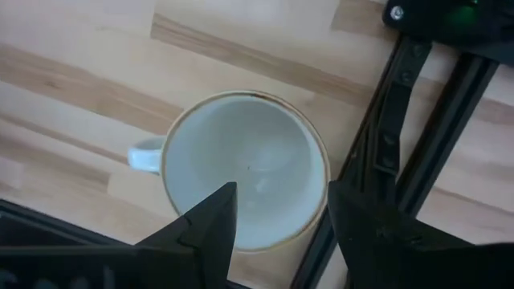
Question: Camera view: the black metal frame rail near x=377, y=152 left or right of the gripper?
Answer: Right.

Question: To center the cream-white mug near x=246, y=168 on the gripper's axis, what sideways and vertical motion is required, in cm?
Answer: 2.1 centimetres left, 5.2 centimetres down.

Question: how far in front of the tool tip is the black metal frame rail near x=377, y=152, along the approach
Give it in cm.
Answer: 8.4 centimetres.

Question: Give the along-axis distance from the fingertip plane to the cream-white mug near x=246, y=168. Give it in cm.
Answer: 13.1 centimetres.

